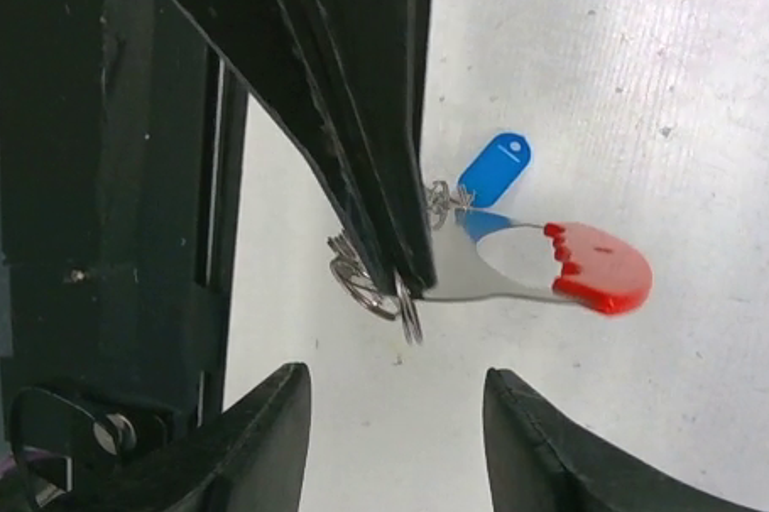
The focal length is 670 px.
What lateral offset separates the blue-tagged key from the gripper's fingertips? right 0.050m
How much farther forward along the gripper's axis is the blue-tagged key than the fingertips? 0.193m
